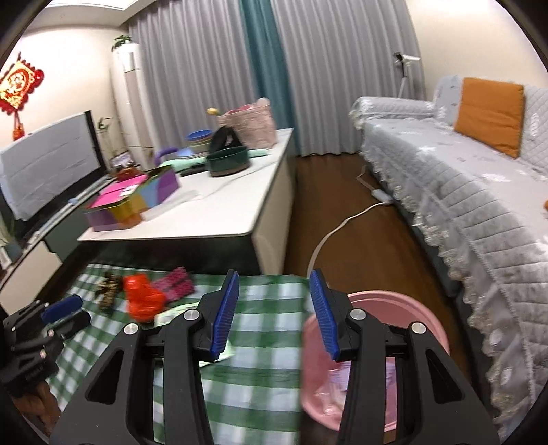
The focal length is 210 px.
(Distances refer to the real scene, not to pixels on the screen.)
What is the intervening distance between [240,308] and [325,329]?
0.880ft

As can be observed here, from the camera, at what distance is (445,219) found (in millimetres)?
476

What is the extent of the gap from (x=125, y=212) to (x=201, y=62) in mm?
2071

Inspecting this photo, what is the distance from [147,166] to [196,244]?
73.51 inches

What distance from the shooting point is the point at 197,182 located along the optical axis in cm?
60.2

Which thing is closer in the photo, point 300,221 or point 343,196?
point 300,221

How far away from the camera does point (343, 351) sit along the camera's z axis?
63 mm

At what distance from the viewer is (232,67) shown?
161.5 centimetres

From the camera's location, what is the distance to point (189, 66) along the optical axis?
1.612m

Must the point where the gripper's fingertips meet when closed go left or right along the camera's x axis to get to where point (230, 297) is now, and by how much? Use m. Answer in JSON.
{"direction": "left", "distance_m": 0.022}

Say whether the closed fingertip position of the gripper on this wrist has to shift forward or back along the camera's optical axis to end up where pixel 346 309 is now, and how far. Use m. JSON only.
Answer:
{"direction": "back", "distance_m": 0.046}

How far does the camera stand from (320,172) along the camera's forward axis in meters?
1.662

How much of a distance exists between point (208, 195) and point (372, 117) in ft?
4.486

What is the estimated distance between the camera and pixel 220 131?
2.334 feet

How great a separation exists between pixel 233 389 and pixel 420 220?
2.428 feet

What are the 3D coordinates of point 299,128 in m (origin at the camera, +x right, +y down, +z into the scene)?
(0.258, -0.954, 1.922)

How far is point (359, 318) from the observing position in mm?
73

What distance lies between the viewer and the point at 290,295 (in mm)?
327

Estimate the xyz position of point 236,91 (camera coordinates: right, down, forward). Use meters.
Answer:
(-0.366, -1.316, 1.761)

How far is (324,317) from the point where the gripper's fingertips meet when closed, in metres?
0.050

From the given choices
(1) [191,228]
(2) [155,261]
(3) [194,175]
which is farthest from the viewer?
(3) [194,175]

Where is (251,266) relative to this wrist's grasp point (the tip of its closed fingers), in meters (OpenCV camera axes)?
(-0.040, 0.037, 0.238)

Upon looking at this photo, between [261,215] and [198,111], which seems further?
[198,111]

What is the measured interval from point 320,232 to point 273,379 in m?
0.811

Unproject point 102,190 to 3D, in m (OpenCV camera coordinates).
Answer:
(-1.346, -0.271, 1.236)

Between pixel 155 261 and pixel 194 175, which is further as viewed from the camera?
pixel 194 175

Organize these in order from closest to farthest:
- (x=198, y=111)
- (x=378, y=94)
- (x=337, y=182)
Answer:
(x=337, y=182)
(x=378, y=94)
(x=198, y=111)
